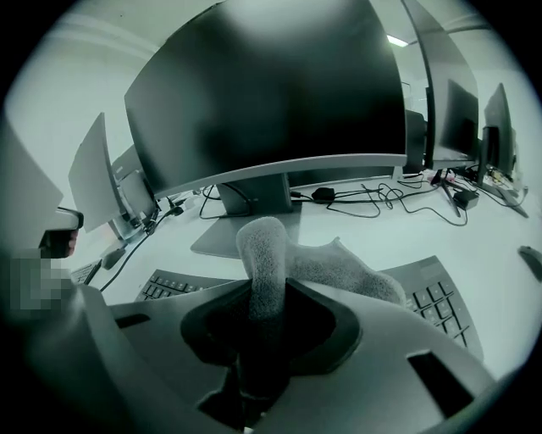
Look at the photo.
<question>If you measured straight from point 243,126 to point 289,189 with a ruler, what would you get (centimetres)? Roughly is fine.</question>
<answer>15 cm.</answer>
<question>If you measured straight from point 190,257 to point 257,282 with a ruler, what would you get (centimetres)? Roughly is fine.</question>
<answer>21 cm.</answer>
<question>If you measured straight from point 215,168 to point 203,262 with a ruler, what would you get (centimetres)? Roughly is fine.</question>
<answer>17 cm.</answer>
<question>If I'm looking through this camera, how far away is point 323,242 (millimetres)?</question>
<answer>193 mm.</answer>
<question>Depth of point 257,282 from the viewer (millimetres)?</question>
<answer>89 mm.</answer>
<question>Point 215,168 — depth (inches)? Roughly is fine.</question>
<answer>8 in.</answer>
